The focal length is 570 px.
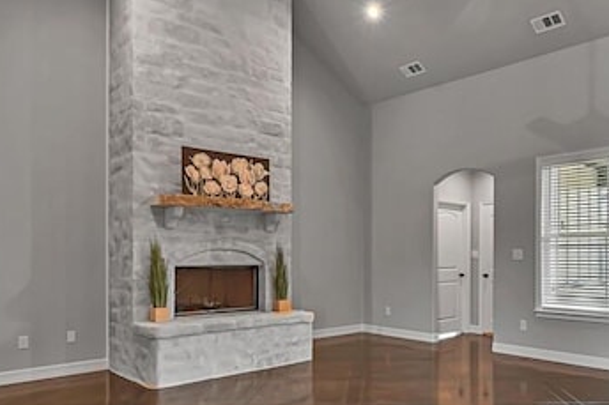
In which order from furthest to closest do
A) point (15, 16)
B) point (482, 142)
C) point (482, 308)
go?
point (482, 308), point (482, 142), point (15, 16)

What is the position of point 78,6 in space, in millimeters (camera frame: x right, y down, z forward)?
(-2173, -1910, 6281)

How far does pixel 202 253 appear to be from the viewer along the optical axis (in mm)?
6037

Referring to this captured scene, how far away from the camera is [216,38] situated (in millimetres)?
6342

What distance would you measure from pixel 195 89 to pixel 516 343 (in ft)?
14.9

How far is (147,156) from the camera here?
5.80 m

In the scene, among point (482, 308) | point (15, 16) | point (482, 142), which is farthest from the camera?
point (482, 308)

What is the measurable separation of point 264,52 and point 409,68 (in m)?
2.02

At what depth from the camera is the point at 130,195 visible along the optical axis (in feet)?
18.9

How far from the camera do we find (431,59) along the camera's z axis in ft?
23.7

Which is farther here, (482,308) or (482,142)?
(482,308)

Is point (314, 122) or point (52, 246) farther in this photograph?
point (314, 122)

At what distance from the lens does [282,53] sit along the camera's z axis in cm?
682

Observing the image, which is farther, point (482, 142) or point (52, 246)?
point (482, 142)

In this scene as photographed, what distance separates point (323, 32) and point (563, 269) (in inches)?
169

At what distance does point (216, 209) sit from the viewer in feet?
20.2

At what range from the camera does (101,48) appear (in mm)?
6370

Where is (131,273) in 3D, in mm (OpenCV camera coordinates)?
(-1596, 695, 5653)

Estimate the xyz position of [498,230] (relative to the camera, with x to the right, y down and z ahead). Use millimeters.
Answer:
(2386, 346, 6696)

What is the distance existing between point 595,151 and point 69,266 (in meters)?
5.50

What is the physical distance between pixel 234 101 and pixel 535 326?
13.8ft

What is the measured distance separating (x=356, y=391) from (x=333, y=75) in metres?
4.92

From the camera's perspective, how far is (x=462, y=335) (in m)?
8.10
